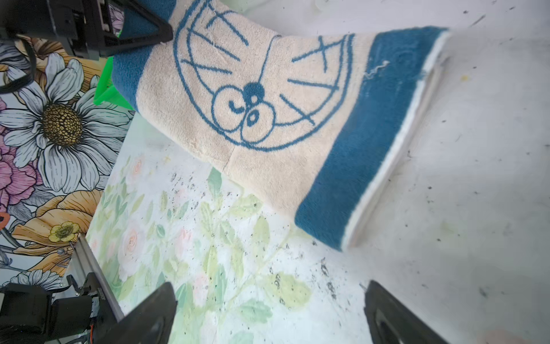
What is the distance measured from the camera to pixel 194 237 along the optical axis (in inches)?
11.32

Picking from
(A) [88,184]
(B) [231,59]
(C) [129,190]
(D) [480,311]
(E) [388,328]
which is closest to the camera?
(E) [388,328]

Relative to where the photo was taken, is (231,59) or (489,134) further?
(231,59)

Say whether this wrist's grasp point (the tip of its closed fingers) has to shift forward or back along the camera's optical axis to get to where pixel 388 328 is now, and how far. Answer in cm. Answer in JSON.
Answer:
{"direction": "back", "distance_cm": 2.0}

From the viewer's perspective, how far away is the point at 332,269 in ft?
0.56

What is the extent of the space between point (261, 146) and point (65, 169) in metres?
0.66

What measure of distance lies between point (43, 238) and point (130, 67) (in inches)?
24.99

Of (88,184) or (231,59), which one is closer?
(231,59)

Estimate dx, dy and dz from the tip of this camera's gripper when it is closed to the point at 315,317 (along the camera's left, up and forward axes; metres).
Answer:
(-0.041, -0.061, 0.075)

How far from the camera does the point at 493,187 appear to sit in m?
0.13

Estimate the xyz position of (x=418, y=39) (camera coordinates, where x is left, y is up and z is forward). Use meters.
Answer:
(-0.119, 0.106, 0.154)

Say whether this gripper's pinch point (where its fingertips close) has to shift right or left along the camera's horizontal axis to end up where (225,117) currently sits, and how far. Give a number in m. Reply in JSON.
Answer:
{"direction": "left", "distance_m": 0.051}

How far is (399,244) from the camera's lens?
0.15 m

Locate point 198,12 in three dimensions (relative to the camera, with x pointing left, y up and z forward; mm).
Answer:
(84, 189, 229)

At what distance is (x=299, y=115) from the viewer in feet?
0.66

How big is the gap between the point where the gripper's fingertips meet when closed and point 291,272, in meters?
0.10

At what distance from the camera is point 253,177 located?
0.719 feet

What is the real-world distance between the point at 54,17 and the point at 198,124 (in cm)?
12.8

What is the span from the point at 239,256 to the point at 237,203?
63mm

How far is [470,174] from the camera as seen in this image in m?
0.14

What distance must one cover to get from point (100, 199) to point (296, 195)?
654 millimetres

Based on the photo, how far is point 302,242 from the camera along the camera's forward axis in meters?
0.19

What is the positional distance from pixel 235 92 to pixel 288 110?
0.07m

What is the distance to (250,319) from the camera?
20.3 cm

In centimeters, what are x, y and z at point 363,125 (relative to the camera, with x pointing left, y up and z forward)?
(-8.2, 4.5, 16.8)

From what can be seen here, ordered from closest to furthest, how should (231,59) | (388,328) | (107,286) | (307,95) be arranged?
(388,328)
(307,95)
(231,59)
(107,286)

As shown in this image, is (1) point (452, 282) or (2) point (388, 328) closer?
(2) point (388, 328)
